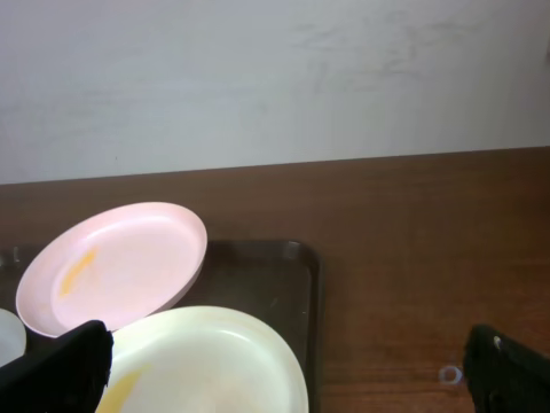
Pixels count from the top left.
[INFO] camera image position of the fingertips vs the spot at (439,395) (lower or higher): higher
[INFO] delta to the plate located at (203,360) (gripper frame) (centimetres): 6.4 to the left, 15.6 down, 13.7 forward
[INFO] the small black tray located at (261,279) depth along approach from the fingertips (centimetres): 23.5
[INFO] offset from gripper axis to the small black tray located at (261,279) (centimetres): 2.5 to the left, 15.0 down
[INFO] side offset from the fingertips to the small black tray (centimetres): 2.5 to the left
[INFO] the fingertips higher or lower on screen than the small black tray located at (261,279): lower
